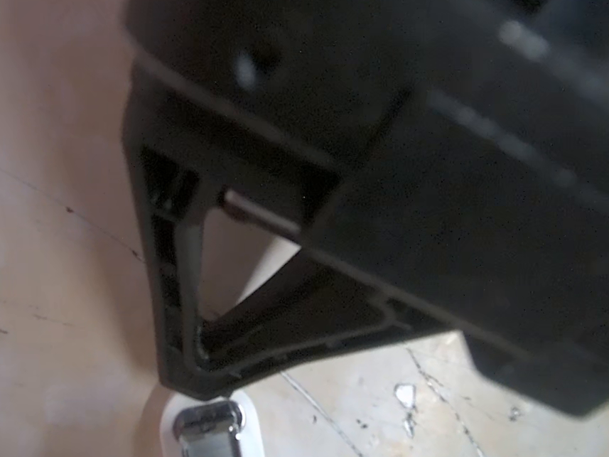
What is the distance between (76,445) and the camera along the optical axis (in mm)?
123

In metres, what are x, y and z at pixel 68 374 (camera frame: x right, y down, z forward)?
(-0.066, 0.038, 0.123)

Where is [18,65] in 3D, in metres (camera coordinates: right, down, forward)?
(-0.078, -0.041, 0.125)

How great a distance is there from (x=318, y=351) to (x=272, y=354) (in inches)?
0.41

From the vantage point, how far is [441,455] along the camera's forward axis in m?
0.149

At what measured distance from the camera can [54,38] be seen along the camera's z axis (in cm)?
12.8

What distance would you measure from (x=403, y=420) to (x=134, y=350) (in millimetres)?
83

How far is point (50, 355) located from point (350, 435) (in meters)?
0.090

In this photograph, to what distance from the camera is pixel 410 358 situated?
5.83 inches

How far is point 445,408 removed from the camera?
0.492 ft

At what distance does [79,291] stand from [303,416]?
0.073 meters

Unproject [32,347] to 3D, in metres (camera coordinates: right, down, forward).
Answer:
(-0.076, 0.031, 0.121)

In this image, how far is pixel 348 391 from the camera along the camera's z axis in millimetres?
143

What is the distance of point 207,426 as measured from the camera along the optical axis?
0.118 meters

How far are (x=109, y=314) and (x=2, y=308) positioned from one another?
29 mm

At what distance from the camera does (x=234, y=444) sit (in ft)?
0.384

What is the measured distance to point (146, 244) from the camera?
77 mm
